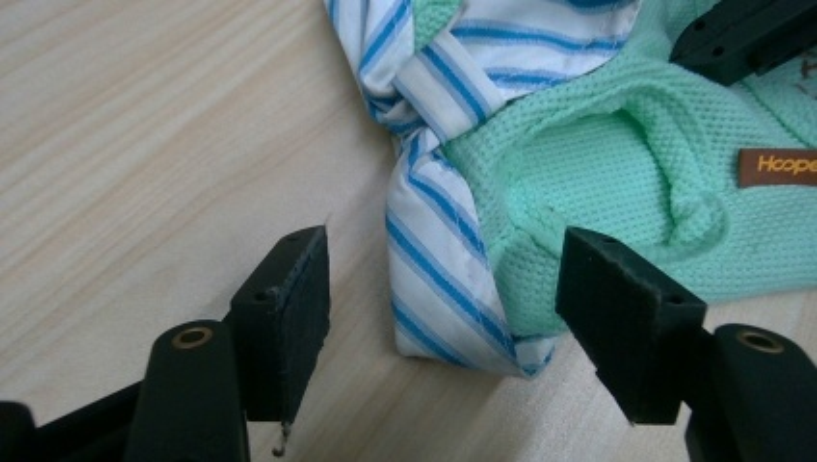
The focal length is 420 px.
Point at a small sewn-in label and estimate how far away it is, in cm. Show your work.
Pixel: (769, 166)
Edge pixels: (777, 149), (777, 183)
Apparent size = 183 - 149 = 34 px
Actual size ~ 1.1 cm
Distance = focal length * actual size / apparent size = 420 * 1.1 / 34 = 13.6 cm
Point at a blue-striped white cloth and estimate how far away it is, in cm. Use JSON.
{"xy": [515, 45], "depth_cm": 11.8}
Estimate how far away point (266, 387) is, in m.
0.066
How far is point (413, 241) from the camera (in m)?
0.105
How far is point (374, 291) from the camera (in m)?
0.118
